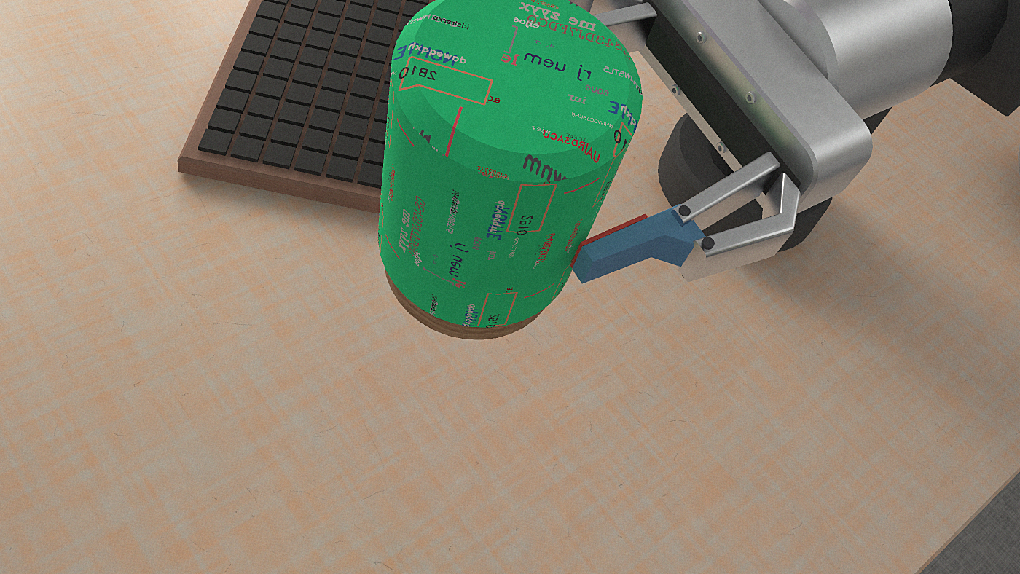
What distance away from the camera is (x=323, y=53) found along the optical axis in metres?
0.62

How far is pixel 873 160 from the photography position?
27.62 inches

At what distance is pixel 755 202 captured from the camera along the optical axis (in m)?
0.59

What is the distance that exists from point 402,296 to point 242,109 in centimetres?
25.9

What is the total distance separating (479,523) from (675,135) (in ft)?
0.99

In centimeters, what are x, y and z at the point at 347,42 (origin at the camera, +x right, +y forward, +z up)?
(-11.1, 62.8, 16.7)

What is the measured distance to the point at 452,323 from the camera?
36.5 cm

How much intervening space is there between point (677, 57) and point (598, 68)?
10.3cm

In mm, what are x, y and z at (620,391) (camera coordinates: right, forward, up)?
(63, 522, -59)

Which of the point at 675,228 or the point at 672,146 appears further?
the point at 672,146

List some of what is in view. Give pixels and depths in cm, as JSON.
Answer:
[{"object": "jar", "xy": [498, 156], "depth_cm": 27.2}]

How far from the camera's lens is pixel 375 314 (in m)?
0.52

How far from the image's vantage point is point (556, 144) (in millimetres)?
275

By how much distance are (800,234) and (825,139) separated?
0.874 ft

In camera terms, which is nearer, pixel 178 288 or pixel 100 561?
pixel 100 561

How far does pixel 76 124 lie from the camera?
0.56 metres

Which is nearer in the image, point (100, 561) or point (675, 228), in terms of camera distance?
point (675, 228)

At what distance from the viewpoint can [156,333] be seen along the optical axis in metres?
0.48
